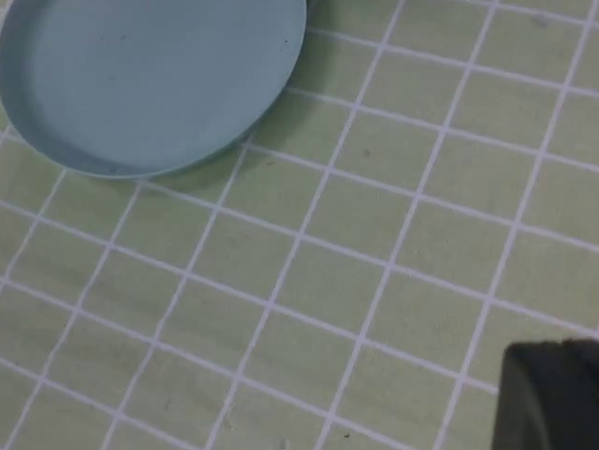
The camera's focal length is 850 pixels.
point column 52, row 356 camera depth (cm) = 43.3
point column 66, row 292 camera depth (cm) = 44.5
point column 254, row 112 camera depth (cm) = 46.2
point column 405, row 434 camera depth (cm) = 39.0
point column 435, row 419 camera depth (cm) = 39.1
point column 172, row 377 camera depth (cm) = 41.8
